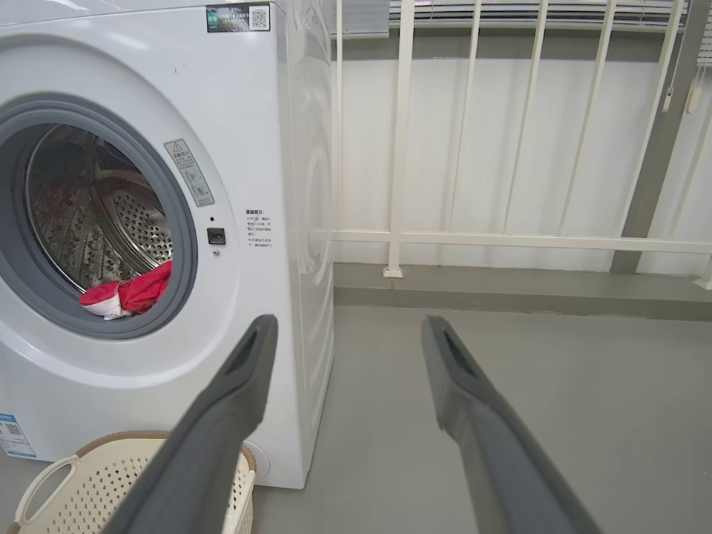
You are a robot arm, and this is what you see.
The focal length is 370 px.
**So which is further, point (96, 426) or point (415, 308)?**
point (415, 308)

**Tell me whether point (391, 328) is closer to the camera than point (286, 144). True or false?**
False

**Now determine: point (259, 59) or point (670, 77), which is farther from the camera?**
point (670, 77)

